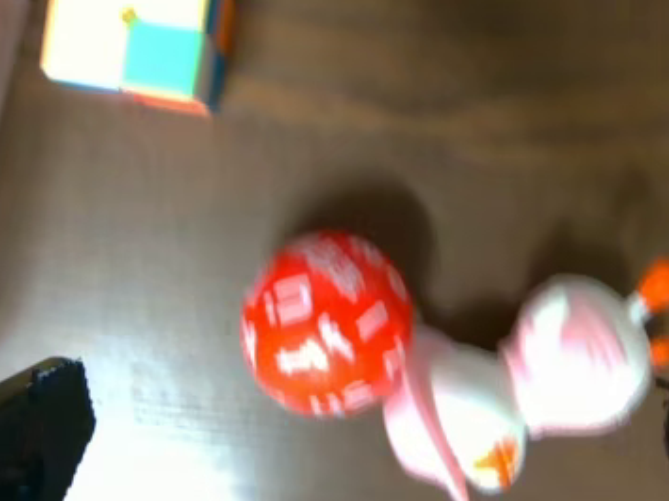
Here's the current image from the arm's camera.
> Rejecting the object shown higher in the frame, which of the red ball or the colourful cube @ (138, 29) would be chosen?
The red ball.
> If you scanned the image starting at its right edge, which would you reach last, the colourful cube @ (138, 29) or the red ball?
The colourful cube.
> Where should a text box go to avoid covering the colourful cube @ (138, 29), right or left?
Right.
